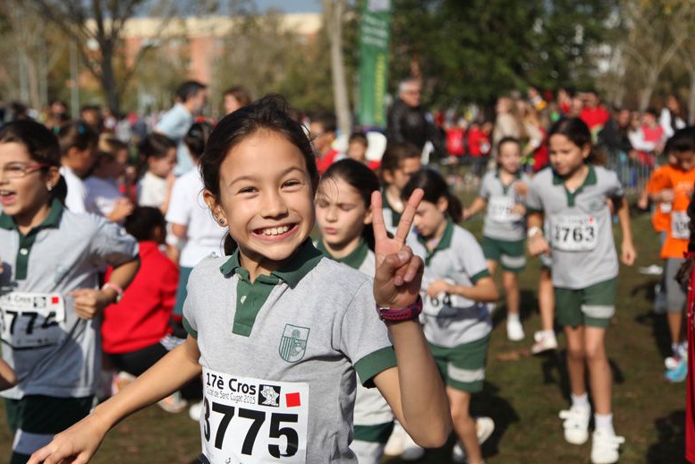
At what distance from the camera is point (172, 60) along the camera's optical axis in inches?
2582

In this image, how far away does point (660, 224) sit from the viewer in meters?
7.56

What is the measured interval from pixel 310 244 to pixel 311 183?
175mm

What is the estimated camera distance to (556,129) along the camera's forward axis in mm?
5543

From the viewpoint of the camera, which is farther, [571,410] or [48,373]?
[571,410]

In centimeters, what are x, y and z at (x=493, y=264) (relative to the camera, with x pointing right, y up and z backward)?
(146, -33, -844)

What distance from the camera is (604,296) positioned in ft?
18.0

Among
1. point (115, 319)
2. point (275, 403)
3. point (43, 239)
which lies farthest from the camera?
point (115, 319)

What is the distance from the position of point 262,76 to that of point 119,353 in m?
52.5

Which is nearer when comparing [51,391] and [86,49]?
[51,391]

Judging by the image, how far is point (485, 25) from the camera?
32251 millimetres

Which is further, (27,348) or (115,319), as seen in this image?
(115,319)

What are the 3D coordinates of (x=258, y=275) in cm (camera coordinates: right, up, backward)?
(-25, -12, -238)

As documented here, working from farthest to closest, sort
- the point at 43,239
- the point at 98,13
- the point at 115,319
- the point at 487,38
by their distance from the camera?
1. the point at 487,38
2. the point at 98,13
3. the point at 115,319
4. the point at 43,239

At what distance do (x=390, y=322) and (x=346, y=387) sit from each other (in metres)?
0.45

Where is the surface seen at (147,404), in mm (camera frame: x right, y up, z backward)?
(-598, -514, -2520)

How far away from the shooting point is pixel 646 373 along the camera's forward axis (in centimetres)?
702

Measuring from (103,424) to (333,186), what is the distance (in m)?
1.95

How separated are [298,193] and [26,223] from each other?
2011mm

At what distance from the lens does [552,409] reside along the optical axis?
6.20 m

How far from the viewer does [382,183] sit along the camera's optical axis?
658 centimetres

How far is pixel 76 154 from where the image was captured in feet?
20.0

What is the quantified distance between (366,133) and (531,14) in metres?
24.5
